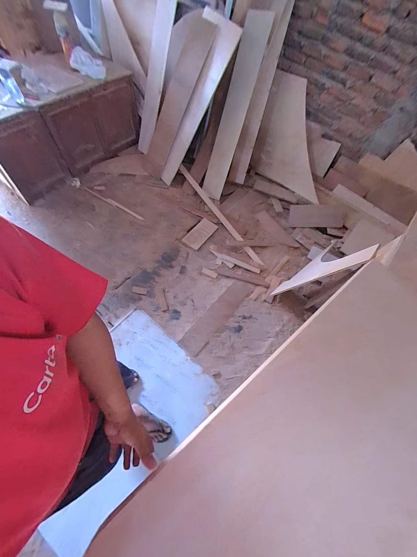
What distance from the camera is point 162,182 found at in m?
1.874

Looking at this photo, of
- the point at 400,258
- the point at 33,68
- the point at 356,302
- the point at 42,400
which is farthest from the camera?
the point at 33,68

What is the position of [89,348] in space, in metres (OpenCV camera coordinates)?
(-0.237, 0.139, 0.427)

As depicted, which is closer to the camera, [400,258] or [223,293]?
[400,258]

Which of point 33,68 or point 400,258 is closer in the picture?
point 400,258

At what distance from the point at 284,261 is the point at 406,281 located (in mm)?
915

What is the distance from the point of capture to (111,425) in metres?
0.464

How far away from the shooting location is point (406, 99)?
125.9 cm

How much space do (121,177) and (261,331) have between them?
164.4 cm

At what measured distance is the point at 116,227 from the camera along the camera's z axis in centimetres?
162.5

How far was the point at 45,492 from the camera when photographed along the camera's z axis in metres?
0.272

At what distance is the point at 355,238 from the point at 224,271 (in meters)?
1.079

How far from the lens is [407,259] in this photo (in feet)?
2.712

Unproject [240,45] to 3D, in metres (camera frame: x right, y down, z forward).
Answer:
(0.210, -1.505, 1.391)

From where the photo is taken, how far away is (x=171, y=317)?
4.701ft

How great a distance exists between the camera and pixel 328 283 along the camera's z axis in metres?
1.638

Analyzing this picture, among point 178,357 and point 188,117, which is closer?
point 178,357

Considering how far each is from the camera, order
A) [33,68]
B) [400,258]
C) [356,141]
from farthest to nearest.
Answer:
[356,141] > [33,68] > [400,258]

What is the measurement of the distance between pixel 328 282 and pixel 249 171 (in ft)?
3.727

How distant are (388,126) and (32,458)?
6.905ft

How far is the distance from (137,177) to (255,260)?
4.012 ft

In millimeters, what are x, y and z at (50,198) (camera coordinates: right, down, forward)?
(-1169, -593, 1592)

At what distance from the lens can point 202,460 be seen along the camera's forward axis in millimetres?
475
